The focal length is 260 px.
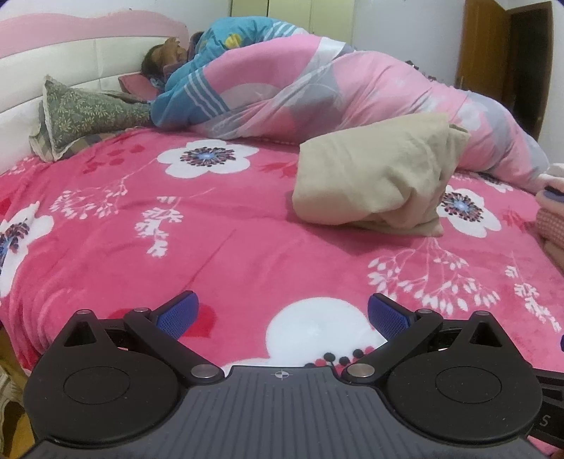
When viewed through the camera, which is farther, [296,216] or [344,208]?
[296,216]

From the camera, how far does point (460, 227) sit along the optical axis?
43.3cm

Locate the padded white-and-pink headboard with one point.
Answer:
(53,64)

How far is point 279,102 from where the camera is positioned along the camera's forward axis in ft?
1.936

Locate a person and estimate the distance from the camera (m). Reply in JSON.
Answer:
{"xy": [166, 58], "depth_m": 0.892}

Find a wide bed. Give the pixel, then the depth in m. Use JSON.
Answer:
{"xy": [247, 247], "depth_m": 0.332}

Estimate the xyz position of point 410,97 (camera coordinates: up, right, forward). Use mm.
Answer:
(359, 334, 581)

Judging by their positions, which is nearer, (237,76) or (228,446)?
(228,446)

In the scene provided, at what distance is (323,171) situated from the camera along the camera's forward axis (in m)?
0.360

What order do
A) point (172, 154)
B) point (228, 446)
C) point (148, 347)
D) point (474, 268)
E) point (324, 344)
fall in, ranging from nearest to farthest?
point (228, 446), point (148, 347), point (324, 344), point (474, 268), point (172, 154)

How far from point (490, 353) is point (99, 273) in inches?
13.79

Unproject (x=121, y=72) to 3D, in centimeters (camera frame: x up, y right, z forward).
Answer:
(69.5, -70.8, 82.9)

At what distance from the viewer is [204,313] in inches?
9.54

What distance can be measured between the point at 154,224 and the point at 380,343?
0.332 metres

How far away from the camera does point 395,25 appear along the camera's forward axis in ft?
5.335

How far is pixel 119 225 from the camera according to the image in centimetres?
34.0

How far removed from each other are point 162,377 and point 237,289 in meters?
0.220

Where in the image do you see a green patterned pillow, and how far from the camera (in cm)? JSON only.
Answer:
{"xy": [88, 117], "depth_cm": 56.9}

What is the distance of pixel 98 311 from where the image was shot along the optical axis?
0.716 feet

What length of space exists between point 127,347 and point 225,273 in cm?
20.8

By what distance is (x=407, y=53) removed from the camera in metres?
1.744
